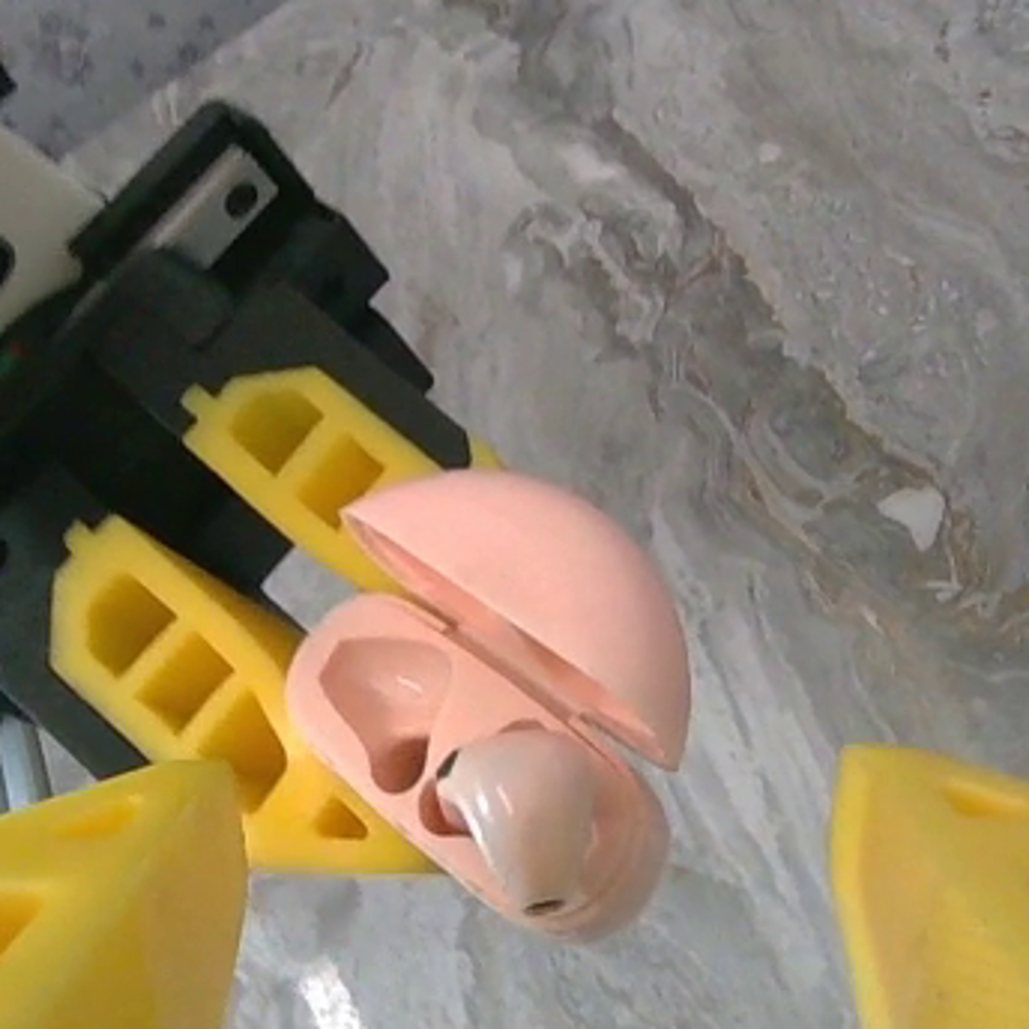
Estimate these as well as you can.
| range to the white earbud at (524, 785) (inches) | 4 |
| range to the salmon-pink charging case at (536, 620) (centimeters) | 12 |
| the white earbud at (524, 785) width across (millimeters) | 13 |
